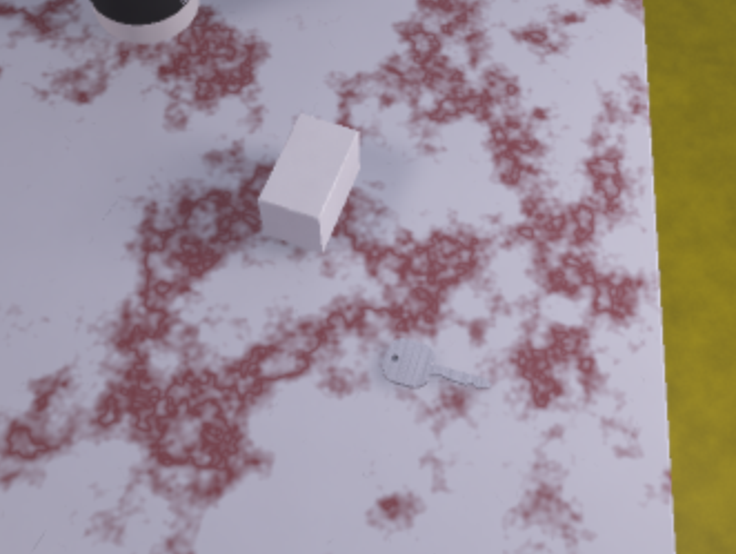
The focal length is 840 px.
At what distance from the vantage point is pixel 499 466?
0.425m

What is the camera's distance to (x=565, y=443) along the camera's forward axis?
430mm

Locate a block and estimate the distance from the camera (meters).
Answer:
(310, 183), 0.461 meters

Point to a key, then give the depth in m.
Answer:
[421,365], 0.448 m

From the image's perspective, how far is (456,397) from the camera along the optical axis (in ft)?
1.452

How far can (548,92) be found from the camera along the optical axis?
0.538 metres
